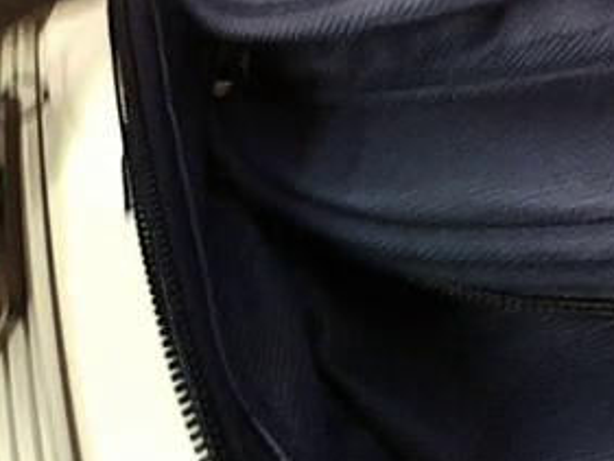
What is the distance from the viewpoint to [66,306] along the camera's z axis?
0.367 m

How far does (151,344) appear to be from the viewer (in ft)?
0.960

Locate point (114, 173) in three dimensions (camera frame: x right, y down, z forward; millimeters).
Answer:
(-93, -29, 359)

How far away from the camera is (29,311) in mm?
383

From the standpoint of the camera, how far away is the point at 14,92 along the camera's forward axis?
0.503 m

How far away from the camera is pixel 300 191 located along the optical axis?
138 mm

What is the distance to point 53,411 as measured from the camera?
13.16 inches

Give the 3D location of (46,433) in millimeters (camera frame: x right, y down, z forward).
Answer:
(-122, 91, 326)

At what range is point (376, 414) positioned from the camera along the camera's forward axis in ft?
0.431

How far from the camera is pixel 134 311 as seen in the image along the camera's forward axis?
0.310 metres

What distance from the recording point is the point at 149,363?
29.1 centimetres
